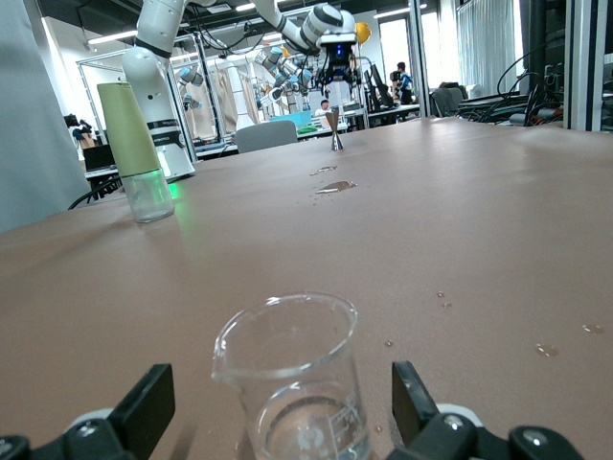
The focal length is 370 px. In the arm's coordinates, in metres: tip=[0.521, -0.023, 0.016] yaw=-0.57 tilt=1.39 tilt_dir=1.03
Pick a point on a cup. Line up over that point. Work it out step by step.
Cup: pixel (283, 355)
Going straight down, the gripper lands at: (294, 410)
Offset right in the picture ≈ -0.008 m
Offset up in the picture ≈ 0.045 m
Picture right, in the arm's axes = (cos(yaw), sin(yaw)) = (cos(-0.57), sin(-0.57)) = (0.842, -0.540)
Picture up, in the arm's axes = (-sin(yaw), cos(yaw)) = (0.540, 0.842)
Move = offset right × picture right + offset up × picture up = -0.008 × (0.842, -0.540) + 0.045 × (0.540, 0.842) = (0.018, 0.042) m
Goal = tip + move = (0.521, -0.023) + (0.018, 0.042) = (0.539, 0.019) m
Length of the move = √(0.018² + 0.042²) = 0.046 m
Lined up before the move (within 0.02 m)? 0.046 ≥ 0.02, so no
